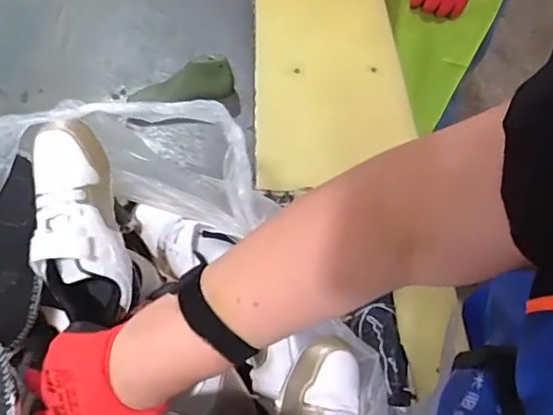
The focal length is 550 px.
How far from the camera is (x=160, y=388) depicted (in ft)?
1.253

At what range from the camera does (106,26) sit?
110.5 cm

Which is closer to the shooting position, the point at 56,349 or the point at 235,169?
the point at 56,349

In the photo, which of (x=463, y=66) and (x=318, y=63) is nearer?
(x=318, y=63)

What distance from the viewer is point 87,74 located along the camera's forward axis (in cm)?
106.7

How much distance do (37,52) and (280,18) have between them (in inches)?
19.03

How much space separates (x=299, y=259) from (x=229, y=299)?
54mm

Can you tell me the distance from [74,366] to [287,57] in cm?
74.4

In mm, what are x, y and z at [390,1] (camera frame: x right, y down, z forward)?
(240, -436, 1153)

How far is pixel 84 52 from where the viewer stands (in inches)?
43.35

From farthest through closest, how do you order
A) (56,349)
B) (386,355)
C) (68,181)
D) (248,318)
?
1. (386,355)
2. (68,181)
3. (56,349)
4. (248,318)

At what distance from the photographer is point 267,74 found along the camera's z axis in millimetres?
985

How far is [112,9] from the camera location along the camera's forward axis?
1103 millimetres

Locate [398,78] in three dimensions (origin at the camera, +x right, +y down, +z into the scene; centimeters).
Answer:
(22.4, -23.8, 100.4)

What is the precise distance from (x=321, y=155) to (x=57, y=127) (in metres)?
0.479

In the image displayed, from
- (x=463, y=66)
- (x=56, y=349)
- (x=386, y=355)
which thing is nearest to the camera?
(x=56, y=349)

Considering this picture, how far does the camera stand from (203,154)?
56.5 centimetres

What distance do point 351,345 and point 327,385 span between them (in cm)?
4.8

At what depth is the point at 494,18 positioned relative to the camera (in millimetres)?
1098

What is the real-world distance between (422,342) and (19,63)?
2.956 ft

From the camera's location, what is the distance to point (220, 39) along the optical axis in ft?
3.957

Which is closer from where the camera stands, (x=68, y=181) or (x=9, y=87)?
(x=68, y=181)

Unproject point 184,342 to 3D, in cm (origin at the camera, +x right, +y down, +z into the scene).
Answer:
(-6.3, 9.2, 37.3)
